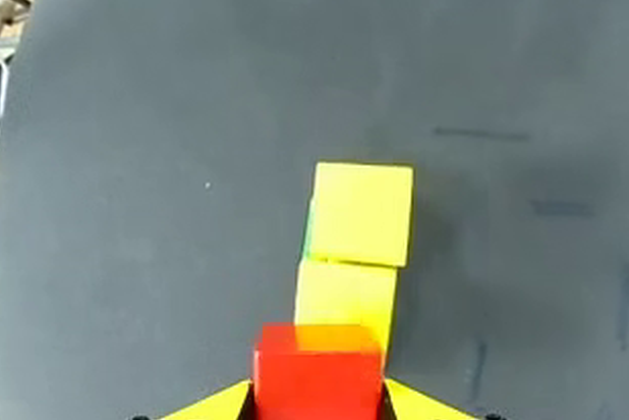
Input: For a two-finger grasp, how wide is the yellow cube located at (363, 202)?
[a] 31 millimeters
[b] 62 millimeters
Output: a
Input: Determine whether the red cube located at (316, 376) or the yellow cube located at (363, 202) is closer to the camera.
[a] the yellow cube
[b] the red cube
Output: b
